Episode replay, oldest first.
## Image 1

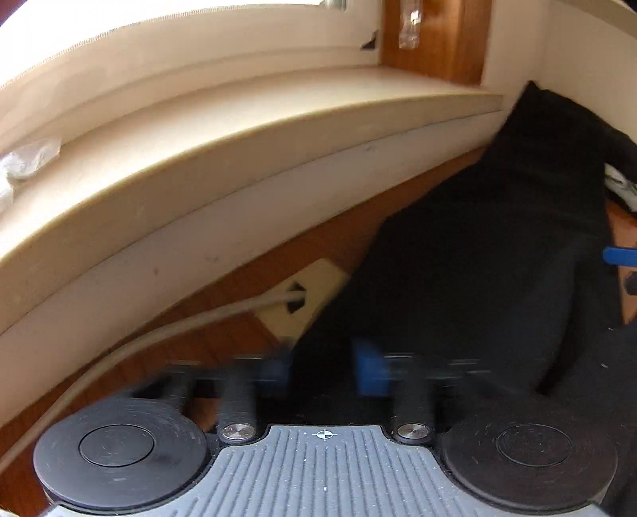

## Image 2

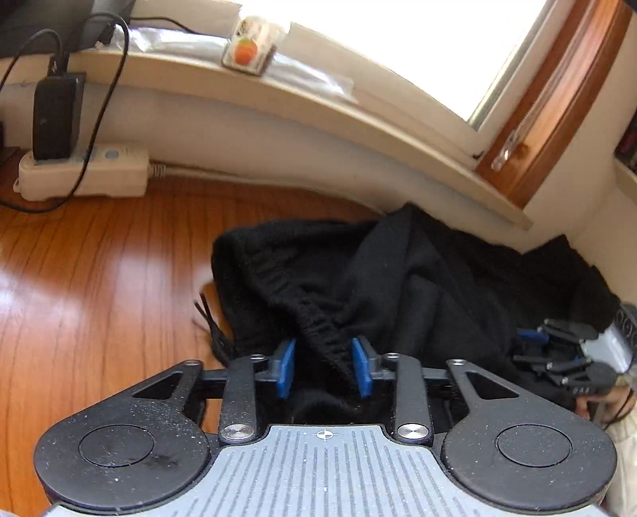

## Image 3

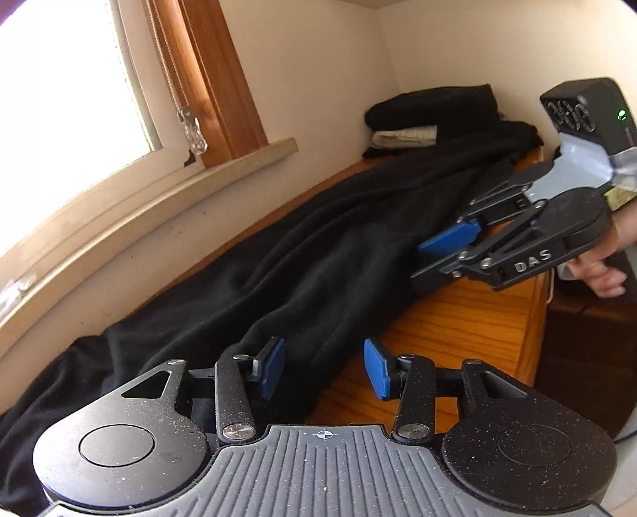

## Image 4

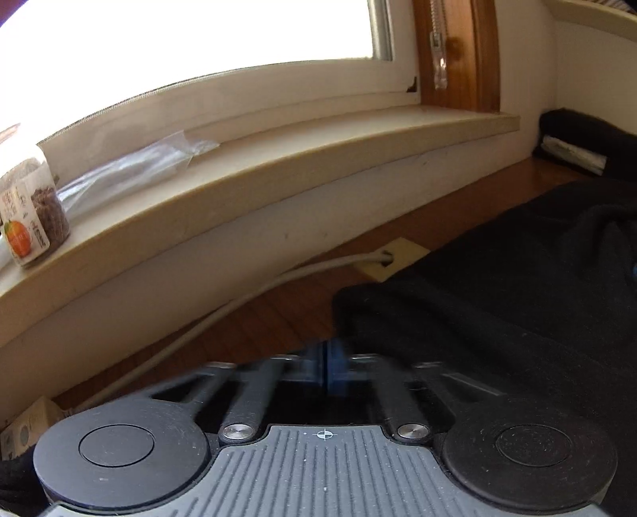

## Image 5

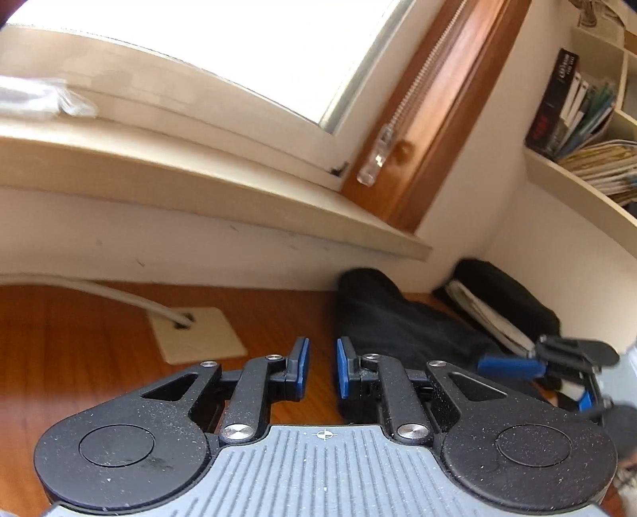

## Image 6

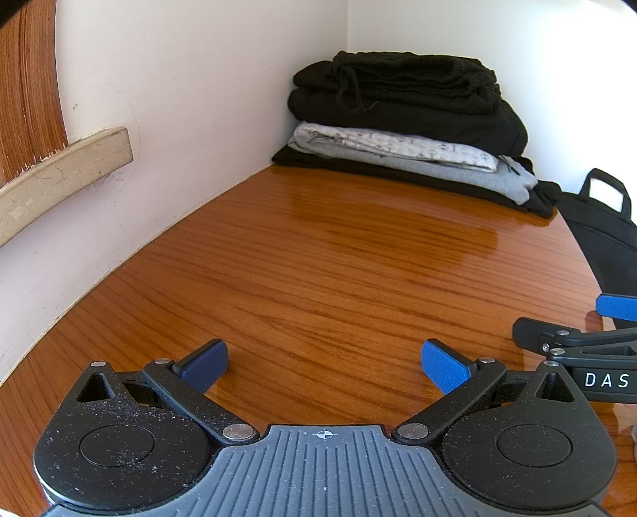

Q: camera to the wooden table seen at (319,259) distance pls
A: 0.227 m from the camera.
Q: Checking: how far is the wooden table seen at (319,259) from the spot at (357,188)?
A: Somewhere around 0.150 m.
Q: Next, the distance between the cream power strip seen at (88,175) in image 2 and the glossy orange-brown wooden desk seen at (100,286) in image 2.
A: ~0.101 m
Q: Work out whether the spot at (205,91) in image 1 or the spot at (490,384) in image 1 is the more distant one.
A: Looks like the spot at (205,91) in image 1.
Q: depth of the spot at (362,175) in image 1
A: About 0.254 m from the camera.
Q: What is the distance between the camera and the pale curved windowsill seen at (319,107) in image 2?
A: Estimated at 0.250 m.
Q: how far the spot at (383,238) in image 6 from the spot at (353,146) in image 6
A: roughly 0.181 m
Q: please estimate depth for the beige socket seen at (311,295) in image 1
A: Around 0.202 m.
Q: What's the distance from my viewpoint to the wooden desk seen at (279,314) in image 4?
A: Approximately 0.232 m.
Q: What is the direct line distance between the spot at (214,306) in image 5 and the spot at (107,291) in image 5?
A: I get 0.105 m.
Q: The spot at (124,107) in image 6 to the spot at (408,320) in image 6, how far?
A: 0.272 m or so.
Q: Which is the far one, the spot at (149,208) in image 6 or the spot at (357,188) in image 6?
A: The more distant is the spot at (357,188) in image 6.
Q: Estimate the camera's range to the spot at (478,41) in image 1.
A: I'd say 0.251 m.
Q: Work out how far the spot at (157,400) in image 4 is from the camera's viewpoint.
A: Depth: 0.066 m.
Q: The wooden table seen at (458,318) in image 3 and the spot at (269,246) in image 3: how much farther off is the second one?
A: 0.162 m, approximately.
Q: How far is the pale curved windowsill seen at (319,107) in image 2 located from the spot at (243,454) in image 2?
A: Straight line: 0.272 m.
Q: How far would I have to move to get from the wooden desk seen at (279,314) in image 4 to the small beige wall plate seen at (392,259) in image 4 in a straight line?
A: Close to 0.118 m.
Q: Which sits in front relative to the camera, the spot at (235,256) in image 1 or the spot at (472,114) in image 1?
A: The spot at (235,256) in image 1.
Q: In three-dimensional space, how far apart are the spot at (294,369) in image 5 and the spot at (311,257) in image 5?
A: My estimate is 0.262 m.
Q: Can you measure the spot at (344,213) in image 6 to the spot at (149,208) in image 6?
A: Just about 0.190 m.
